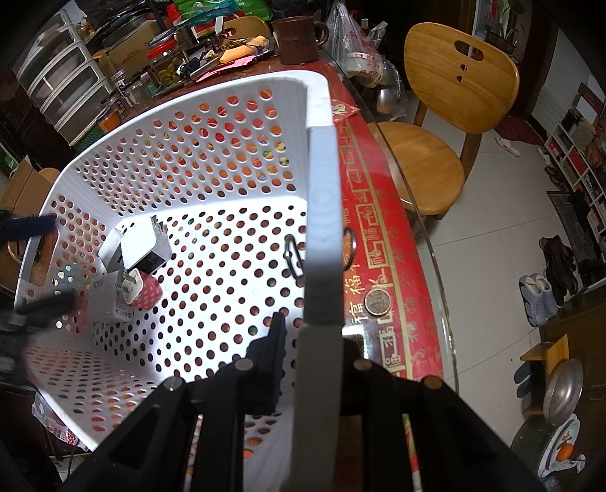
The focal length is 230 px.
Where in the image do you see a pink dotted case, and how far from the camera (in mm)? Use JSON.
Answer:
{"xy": [146, 291], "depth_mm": 191}

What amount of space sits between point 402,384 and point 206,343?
0.16 meters

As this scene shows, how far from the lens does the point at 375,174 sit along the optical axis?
0.23 metres

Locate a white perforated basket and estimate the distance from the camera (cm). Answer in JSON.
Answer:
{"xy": [114, 159], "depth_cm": 18.4}

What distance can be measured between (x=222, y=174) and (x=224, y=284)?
10.7 centimetres

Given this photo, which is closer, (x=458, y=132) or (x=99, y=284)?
(x=99, y=284)

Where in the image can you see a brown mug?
[297, 40]

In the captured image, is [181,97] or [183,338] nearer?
[181,97]

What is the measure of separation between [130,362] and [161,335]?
0.200 ft

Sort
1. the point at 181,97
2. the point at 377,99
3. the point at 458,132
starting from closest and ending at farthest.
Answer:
the point at 181,97 → the point at 377,99 → the point at 458,132

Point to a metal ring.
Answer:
[350,244]

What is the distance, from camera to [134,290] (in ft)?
0.61

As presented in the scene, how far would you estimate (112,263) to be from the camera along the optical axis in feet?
0.72

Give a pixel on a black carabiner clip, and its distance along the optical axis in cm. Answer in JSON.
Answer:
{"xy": [294, 257], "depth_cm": 20.0}

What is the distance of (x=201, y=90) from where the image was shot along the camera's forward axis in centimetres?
14.0

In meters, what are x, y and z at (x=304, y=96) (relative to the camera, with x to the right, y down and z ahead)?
(0.004, -0.109, 0.127)

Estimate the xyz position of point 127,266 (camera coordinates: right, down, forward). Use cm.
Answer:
(-18.1, 0.8, 19.8)

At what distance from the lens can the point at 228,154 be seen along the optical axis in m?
0.19

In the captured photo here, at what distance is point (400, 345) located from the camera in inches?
6.30

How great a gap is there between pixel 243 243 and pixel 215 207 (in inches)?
2.38

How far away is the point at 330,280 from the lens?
0.06 meters

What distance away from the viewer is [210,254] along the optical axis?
8.52 inches

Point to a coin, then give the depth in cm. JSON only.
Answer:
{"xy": [378, 302], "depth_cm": 17.5}
